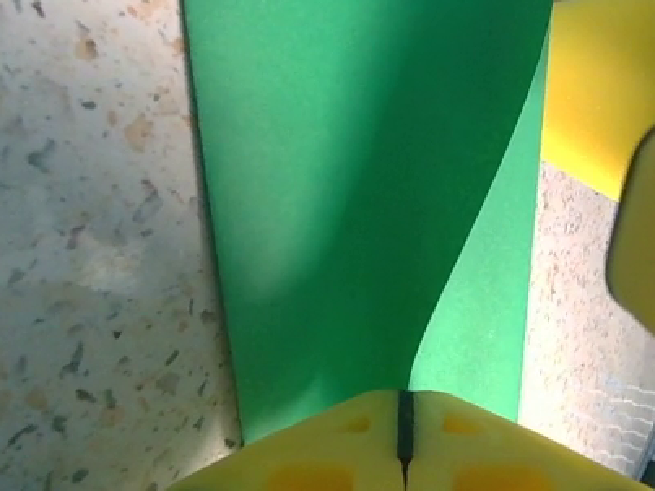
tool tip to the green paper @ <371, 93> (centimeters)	5.6
